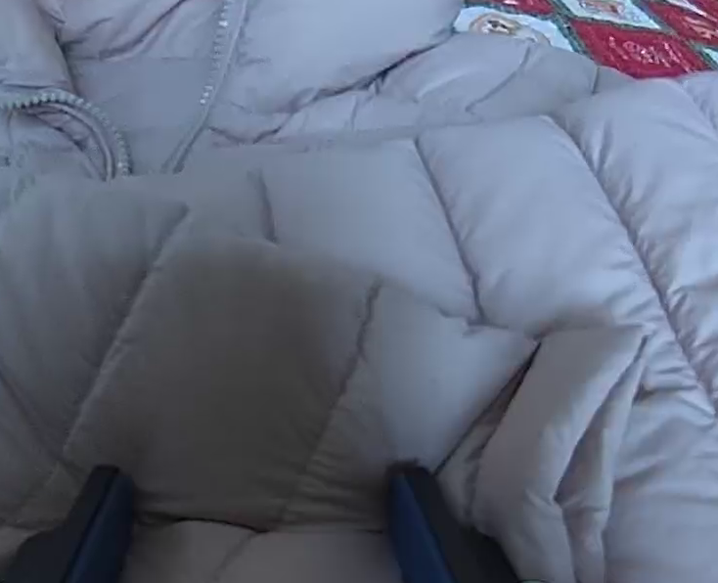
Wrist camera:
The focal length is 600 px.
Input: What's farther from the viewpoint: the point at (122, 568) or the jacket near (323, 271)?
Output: jacket near (323, 271)
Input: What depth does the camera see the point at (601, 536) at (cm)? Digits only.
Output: 9.3
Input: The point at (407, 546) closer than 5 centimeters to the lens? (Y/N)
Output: N
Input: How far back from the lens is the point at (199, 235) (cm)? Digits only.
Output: 12.8
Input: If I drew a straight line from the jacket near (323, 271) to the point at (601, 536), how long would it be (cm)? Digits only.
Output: 7.6
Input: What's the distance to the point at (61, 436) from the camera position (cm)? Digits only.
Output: 10.2
